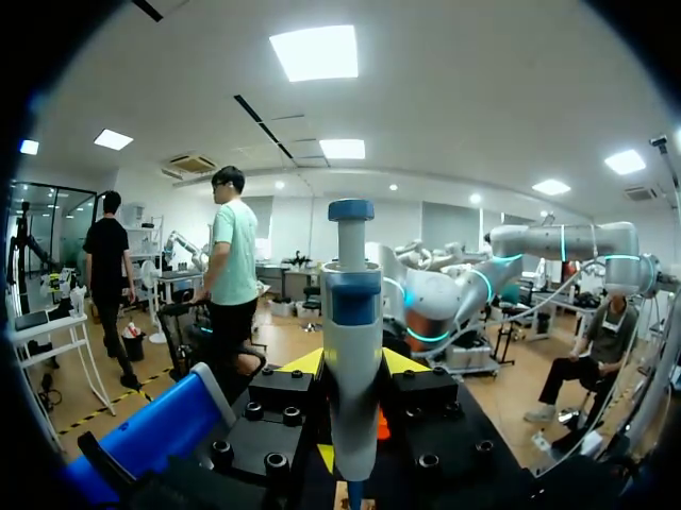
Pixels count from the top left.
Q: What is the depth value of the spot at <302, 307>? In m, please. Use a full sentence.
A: The camera sees the spot at <302, 307> at a depth of 3.28 m.
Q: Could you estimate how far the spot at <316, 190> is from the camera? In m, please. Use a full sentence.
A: The spot at <316, 190> has a depth from the camera of 4.86 m.
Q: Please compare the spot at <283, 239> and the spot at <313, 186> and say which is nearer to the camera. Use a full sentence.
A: Between the spot at <283, 239> and the spot at <313, 186>, the one closer to the camera is the spot at <313, 186>.
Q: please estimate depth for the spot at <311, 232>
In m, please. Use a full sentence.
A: Along the camera's viewing axis, the spot at <311, 232> is 5.37 m out.
